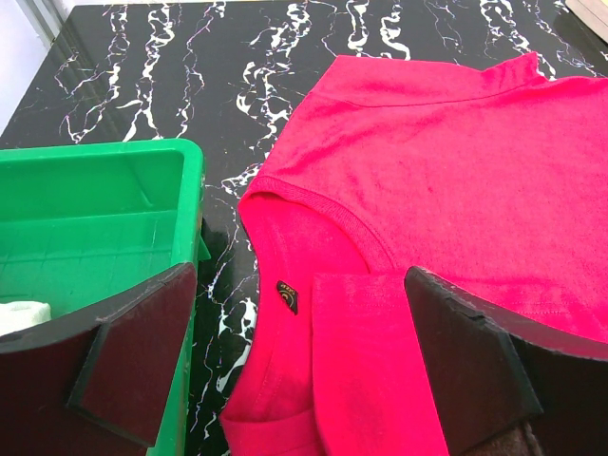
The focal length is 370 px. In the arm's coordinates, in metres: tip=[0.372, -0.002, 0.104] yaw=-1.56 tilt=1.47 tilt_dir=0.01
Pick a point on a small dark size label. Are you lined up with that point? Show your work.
Small dark size label: pixel (288, 294)
Spot straight below the gripper: (303, 347)
Gap right in the picture ≈ -0.011 m
Gap up in the picture ≈ 0.032 m
Picture right, in the arm's axes = (cos(yaw), sin(yaw)) = (cos(-1.56), sin(-1.56)) = (0.011, -1.000)
Picture up, in the arm's axes = (-sin(yaw), cos(yaw)) = (1.000, 0.011)
Move = gap right × picture right + gap up × picture up = -0.011 × (0.011, -1.000) + 0.032 × (1.000, 0.011) = (0.032, 0.011) m
Target = tip + move = (0.372, -0.002) + (0.032, 0.011) = (0.404, 0.009) m
Length of the move = √(0.032² + 0.011²) = 0.034 m
Lined up (within 0.02 m)? 0.034 ≥ 0.02, so no
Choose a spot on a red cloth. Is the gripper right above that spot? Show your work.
Red cloth: pixel (463, 173)
Spot straight below the gripper: (303, 347)
Gap right in the picture ≈ 0.127 m
Gap up in the picture ≈ 0.140 m
Picture right, in the arm's axes = (cos(yaw), sin(yaw)) = (cos(-1.56), sin(-1.56)) = (0.011, -1.000)
Picture up, in the arm's axes = (-sin(yaw), cos(yaw)) = (1.000, 0.011)
Move = gap right × picture right + gap up × picture up = 0.127 × (0.011, -1.000) + 0.140 × (1.000, 0.011) = (0.141, -0.125) m
Target = tip + move = (0.372, -0.002) + (0.141, -0.125) = (0.513, -0.127) m
Length of the move = √(0.141² + (-0.125)²) = 0.188 m
Lined up (within 0.02 m)? 0.188 ≥ 0.02, so no
